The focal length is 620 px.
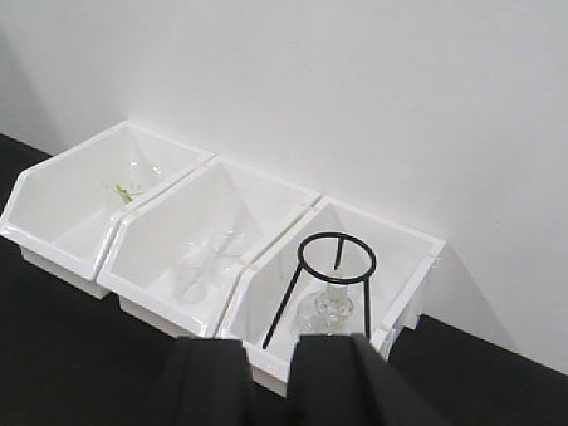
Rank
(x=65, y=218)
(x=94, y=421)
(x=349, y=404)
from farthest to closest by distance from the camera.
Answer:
(x=65, y=218), (x=94, y=421), (x=349, y=404)

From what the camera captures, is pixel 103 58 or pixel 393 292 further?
pixel 103 58

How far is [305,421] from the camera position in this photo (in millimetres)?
92

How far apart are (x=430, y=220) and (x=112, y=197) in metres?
0.43

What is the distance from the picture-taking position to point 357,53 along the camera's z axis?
0.66 metres

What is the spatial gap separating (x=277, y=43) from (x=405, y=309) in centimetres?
32.7

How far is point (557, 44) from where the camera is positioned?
22.06 inches

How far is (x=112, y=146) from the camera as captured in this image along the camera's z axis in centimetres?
83.8

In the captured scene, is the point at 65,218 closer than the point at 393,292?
No

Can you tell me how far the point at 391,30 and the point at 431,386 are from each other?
377mm

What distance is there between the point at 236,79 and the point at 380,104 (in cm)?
18.2

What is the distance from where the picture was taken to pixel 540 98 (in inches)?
23.16

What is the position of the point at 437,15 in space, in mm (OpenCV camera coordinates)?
(147, -189, 598)

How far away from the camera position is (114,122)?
2.901ft

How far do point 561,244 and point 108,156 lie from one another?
0.56 metres

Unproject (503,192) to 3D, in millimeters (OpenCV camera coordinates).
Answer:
(226, -21, 649)

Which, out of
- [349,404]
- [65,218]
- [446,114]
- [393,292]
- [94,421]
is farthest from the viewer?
[65,218]

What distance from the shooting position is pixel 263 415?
621 millimetres

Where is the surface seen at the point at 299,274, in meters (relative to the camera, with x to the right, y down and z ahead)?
(0.016, 0.063, 0.636)

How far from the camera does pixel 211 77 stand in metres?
0.76

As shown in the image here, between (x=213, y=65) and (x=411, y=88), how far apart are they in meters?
0.25

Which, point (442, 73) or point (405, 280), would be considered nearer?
point (442, 73)

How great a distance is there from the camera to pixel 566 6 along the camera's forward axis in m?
0.54
